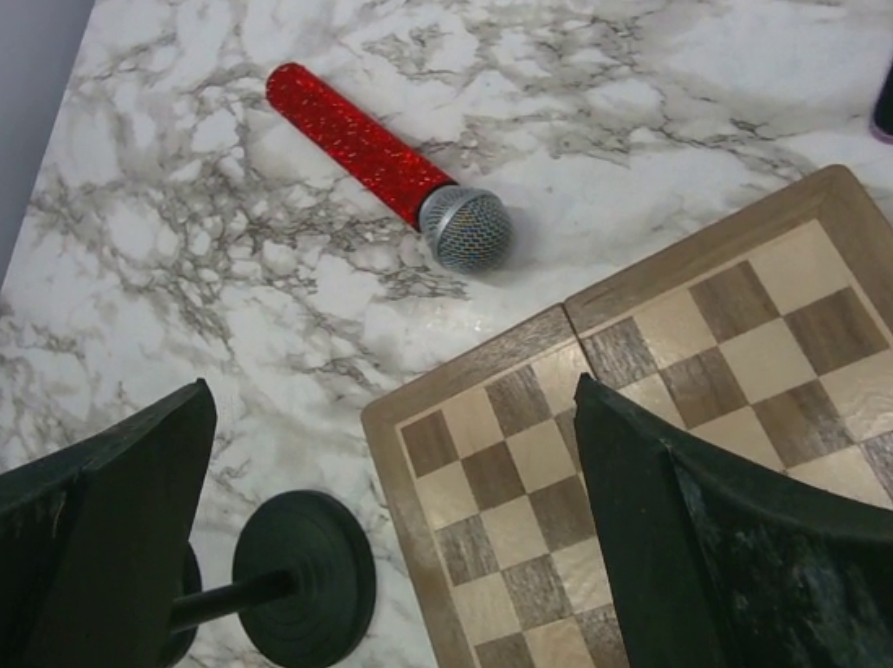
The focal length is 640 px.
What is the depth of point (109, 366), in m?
0.57
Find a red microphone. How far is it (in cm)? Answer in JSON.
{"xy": [464, 225], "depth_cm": 35.2}
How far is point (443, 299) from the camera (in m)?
0.41
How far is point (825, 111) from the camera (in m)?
0.32
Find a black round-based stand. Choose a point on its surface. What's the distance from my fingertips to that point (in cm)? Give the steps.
Where the fingertips would meet: pixel (393, 395), depth ≈ 14.9 cm
Black round-based stand: pixel (301, 595), depth ≈ 39.9 cm
Forward = object depth - fingertip depth = 39.9 - 14.9 = 25.0 cm
Right of the fingertips ≈ -6.8 cm
Down from the fingertips ≈ 15.9 cm
Total distance = sqrt(forward^2 + right^2 + down^2) = sqrt(25.0^2 + (-6.8)^2 + 15.9^2) = 30.4 cm
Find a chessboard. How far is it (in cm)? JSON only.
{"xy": [775, 335], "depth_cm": 28.8}
